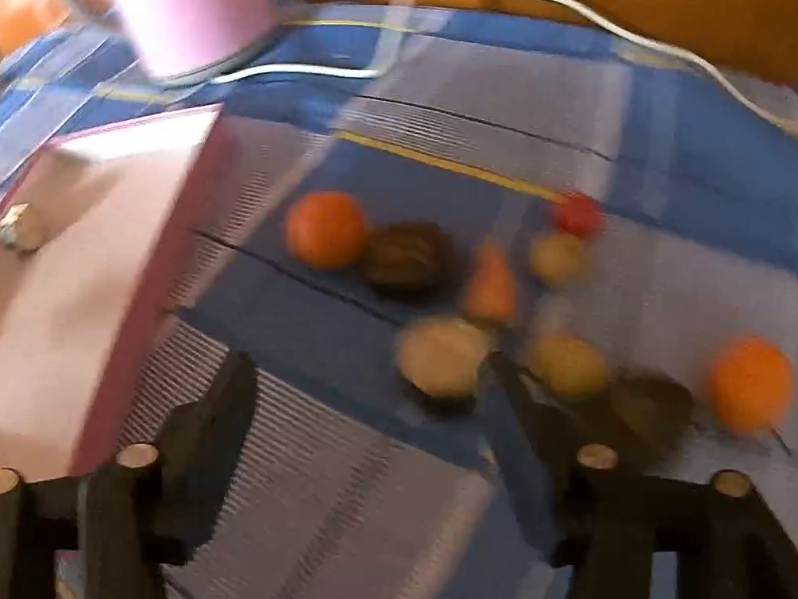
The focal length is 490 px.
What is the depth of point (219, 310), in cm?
24.0
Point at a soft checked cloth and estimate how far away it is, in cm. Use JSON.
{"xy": [365, 570], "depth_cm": 14.8}
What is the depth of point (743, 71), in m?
0.319
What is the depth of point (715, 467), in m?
0.145
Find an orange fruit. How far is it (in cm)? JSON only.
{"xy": [325, 229], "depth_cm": 23.3}
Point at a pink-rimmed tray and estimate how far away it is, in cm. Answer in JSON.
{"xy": [34, 347], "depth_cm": 23.7}
